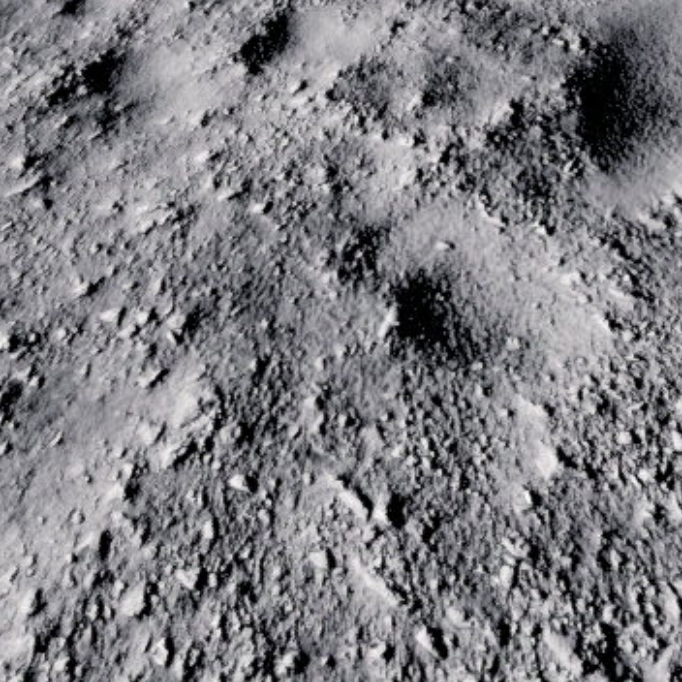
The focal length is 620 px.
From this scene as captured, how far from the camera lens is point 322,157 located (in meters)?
2.72

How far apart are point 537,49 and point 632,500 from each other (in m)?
2.25

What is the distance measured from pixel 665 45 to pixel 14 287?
3027 millimetres

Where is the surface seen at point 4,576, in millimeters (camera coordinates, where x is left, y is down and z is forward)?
(920, 637, 1722)

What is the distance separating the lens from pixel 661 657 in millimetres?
1397

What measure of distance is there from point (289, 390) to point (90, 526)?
2.25 feet

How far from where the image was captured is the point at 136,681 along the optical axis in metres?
1.51

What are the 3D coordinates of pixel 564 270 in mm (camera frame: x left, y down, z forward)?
(-746, -243, 2082)

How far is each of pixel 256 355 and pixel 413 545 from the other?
805 millimetres

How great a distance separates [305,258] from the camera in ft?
7.69

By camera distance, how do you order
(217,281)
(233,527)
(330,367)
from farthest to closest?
(217,281) → (330,367) → (233,527)

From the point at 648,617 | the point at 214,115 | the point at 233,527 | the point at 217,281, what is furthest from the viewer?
the point at 214,115

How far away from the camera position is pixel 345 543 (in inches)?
64.8

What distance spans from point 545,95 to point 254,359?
1.76 m

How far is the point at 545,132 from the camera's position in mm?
2534

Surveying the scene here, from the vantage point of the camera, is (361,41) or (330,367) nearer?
(330,367)

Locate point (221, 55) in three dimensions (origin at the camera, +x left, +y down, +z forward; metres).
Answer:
(0.70, -1.69, 3.52)

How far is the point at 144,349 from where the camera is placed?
85.5 inches

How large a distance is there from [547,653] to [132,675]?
957mm

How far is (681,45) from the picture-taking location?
8.93 ft

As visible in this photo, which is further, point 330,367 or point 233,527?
point 330,367

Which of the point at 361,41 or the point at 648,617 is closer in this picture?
the point at 648,617

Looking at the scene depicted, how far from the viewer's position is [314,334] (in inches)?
82.7
